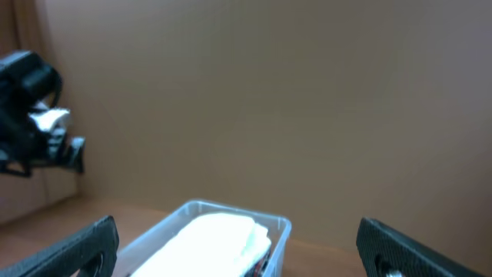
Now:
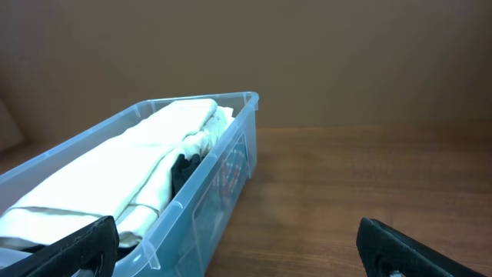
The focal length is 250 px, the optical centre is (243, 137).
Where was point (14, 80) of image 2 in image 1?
[88, 146]
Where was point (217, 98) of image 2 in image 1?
[254, 216]
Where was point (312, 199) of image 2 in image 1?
out of view
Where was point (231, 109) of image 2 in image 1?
[266, 230]
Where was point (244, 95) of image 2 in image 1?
[279, 220]
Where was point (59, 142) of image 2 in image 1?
[106, 203]
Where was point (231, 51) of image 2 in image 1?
[271, 170]
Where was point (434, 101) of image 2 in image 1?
[448, 253]
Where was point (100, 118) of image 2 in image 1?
[147, 191]
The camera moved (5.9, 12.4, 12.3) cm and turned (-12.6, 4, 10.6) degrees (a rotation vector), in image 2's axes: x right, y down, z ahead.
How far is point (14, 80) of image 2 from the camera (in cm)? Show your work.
Match in image 1: (88, 146)
Lens distortion: small
Without the rotation = (88, 146) rotated by (12.6, -4, -10.6) degrees = (62, 122)
Parallax in x = 62 - 14 = 48 px
Pixels from centre = 62 - 243 = -181 px
Depth = (focal length × move right - pixels from centre × move ahead) / parallax = (250 × 5.9 - (-181) × 12.3) / 48 = (1475 - (-2226.3)) / 48 = 3701.3 / 48 = 77.1 cm
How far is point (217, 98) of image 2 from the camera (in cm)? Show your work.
Match in image 1: (254, 216)
Lens distortion: small
Without the rotation = (254, 216) rotated by (12.6, -4, -10.6) degrees = (245, 157)
Parallax in y = 157 - 98 = 59 px
Pixels from centre = 157 - 137 = 20 px
Depth = (focal length × move down - pixels from centre × move ahead) / parallax = (250 × 12.4 - 20 × 12.3) / 59 = (3100 - 246) / 59 = 2854 / 59 = 48.4 cm
